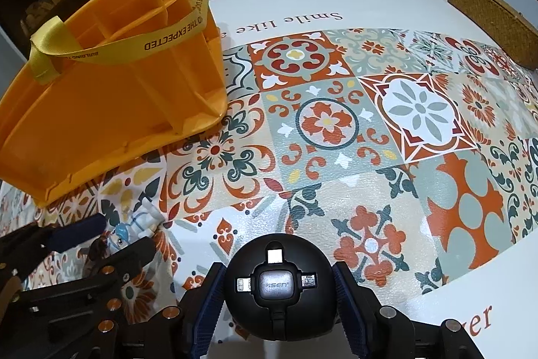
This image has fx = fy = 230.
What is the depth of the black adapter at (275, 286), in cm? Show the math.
Actual span ~ 5.1 cm
Edge pixels: (224, 286), (335, 286)
Apparent span = 335 - 224 = 111 px
Distance = focal length * actual span / apparent span = 230 * 5.1 / 111 = 10.6 cm
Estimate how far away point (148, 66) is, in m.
0.109
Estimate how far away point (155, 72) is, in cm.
11.7
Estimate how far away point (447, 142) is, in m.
0.155
